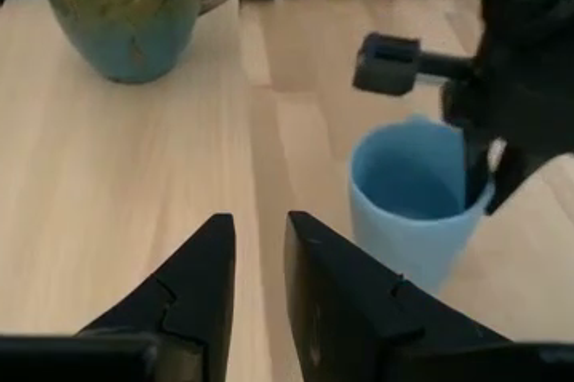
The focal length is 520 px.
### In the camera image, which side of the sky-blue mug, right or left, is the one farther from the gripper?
right

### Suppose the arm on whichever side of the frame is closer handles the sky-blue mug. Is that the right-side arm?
yes

